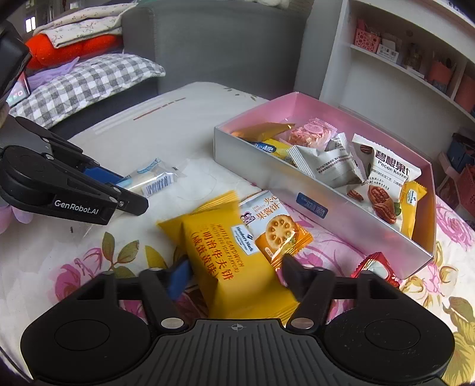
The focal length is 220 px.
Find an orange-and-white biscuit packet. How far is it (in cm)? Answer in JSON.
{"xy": [276, 233], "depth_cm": 18.6}
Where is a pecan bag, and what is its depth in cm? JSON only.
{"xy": [378, 194], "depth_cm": 15.5}
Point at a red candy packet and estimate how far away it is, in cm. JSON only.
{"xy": [375, 263], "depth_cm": 14.3}
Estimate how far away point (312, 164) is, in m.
0.202
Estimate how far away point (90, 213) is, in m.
0.115
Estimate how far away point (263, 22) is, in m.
0.563
